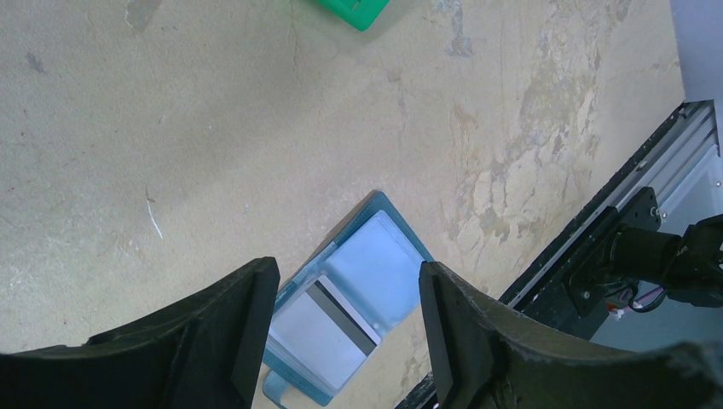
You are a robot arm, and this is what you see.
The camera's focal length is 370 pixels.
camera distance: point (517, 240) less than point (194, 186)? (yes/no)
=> No
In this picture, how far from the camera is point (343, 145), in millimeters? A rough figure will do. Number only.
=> 288
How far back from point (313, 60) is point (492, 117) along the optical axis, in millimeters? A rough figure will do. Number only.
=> 90
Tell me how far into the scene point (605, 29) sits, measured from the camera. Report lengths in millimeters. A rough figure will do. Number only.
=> 424
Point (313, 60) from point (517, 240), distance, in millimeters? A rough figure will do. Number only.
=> 282
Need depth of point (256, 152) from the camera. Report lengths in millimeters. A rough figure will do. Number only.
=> 257
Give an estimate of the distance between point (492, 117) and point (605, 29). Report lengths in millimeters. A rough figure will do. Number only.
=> 207
